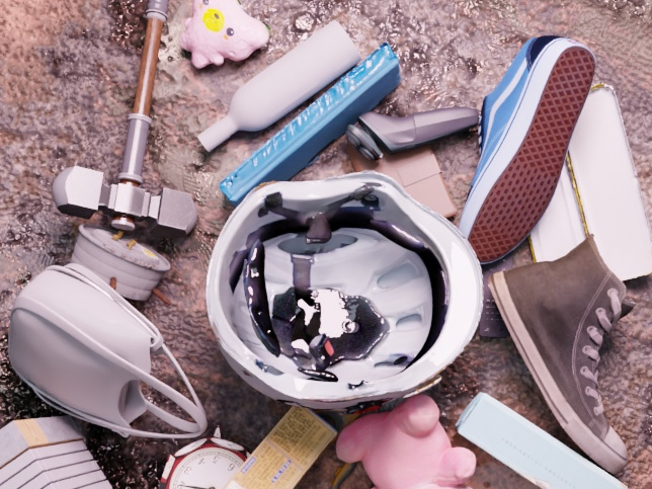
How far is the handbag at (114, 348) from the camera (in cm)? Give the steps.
Edges: (25, 284), (196, 437)
Actual span ≈ 23.9 cm
Span in pixels = √((196 - 25)² + (437 - 284)²) = 229 px
Focal length ≈ 930 px
Depth = focal length · actual span / span in pixels = 930 · 23.9 / 229 = 97.1 cm
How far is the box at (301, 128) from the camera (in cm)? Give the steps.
Edges: (230, 203), (398, 57)
Actual span ≈ 23.8 cm
Span in pixels = √((398 - 230)² + (203 - 57)²) = 223 px
Depth = focal length · actual span / span in pixels = 930 · 23.8 / 223 = 99.3 cm
